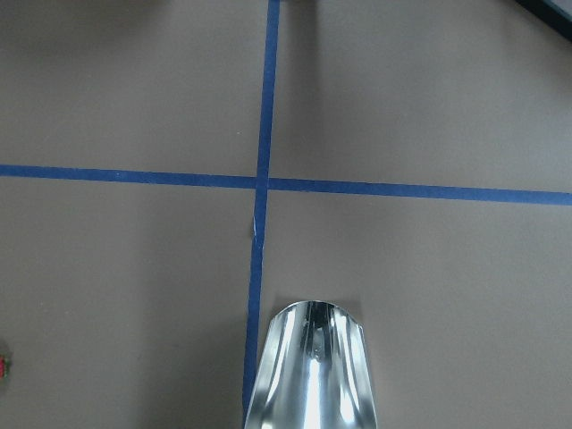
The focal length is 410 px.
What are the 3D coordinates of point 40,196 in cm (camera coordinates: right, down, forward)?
(-21.0, -1.4, 35.2)

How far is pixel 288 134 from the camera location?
34.3cm

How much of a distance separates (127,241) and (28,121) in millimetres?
137

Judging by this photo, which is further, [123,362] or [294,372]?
[123,362]

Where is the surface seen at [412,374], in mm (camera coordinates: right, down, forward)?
(100, 128, 328)

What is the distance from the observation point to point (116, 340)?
13.47 inches

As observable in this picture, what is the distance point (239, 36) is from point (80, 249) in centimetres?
22.4

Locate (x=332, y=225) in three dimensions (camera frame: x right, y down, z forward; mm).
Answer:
(37, 10, 337)

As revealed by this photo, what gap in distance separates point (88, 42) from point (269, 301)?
27.0cm

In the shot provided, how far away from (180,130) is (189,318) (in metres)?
0.157

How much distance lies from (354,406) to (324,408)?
2.2 cm

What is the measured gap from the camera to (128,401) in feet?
1.113

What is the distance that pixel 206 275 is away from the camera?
0.341 metres

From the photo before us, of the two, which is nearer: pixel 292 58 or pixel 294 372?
pixel 294 372

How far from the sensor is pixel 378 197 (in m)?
0.336

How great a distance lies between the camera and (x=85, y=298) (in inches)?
13.60

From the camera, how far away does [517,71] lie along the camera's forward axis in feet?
1.098

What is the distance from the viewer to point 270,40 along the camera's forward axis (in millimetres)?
347

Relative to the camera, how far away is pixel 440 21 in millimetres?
340

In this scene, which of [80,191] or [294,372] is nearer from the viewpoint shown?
[294,372]

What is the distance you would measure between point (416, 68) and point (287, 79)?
10.7 cm
